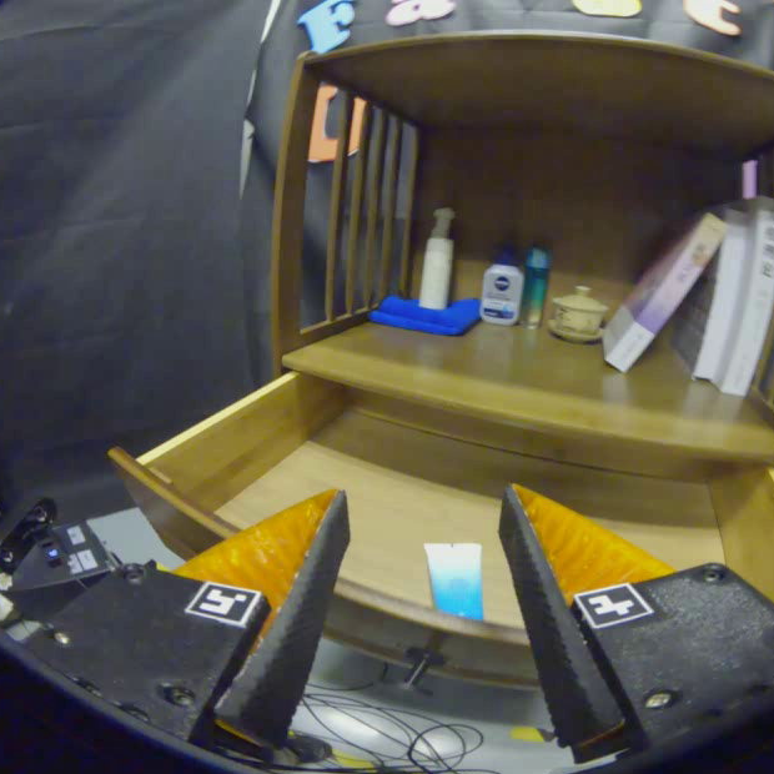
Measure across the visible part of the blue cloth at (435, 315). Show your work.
Actual span: about 15.7 cm
Edges: (371, 314), (478, 317)
Span in pixels = sqrt((478 - 371)^2 + (317 - 314)^2) = 107 px
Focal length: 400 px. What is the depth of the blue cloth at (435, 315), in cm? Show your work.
Depth = focal length * actual span / span in pixels = 400 * 15.7 / 107 = 58.7 cm
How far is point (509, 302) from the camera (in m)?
0.604
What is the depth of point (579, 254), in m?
0.587
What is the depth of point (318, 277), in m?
1.115
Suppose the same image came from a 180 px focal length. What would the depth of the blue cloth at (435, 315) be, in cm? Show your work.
Depth = focal length * actual span / span in pixels = 180 * 15.7 / 107 = 26.4 cm
